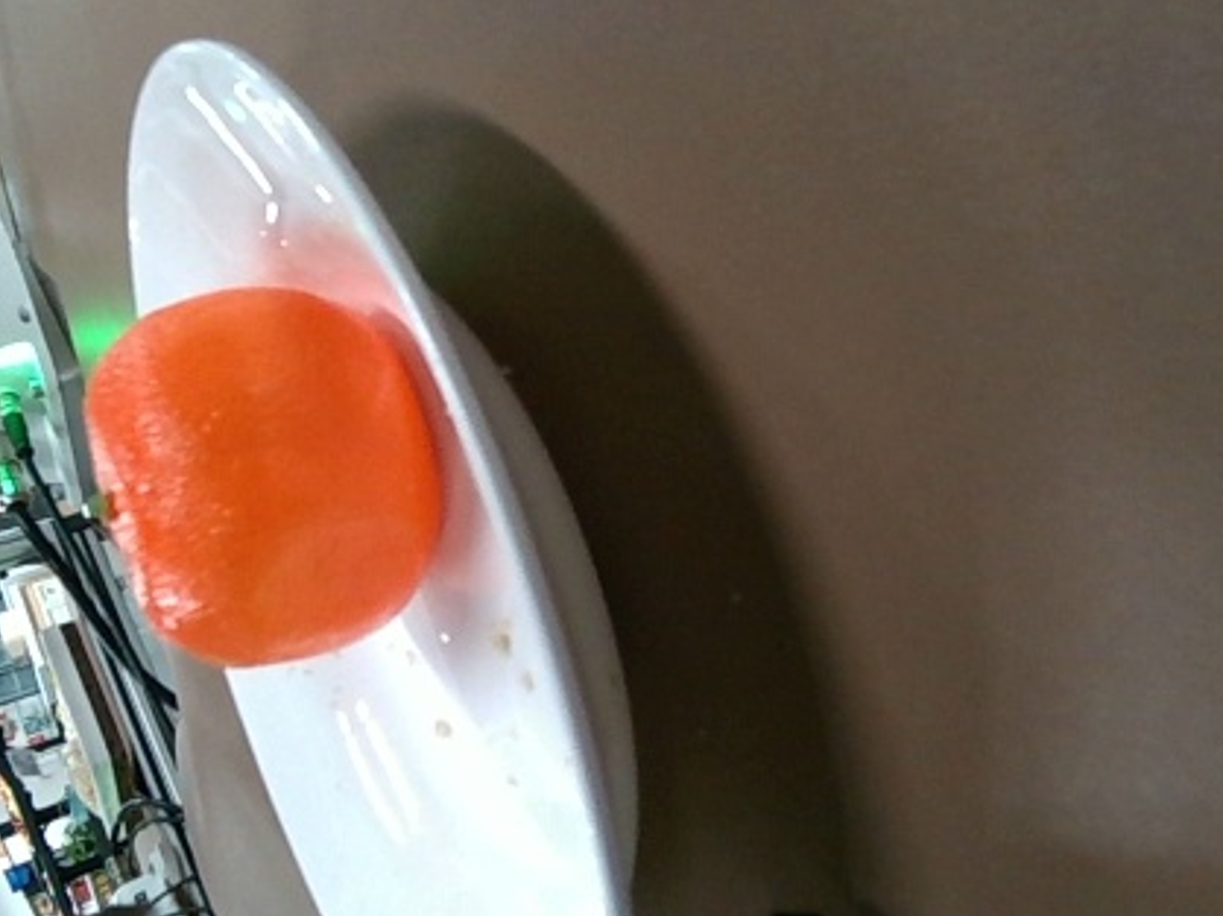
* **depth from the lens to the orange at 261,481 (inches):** 7.4
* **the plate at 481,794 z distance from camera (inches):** 9.1
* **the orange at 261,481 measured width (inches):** 2.4
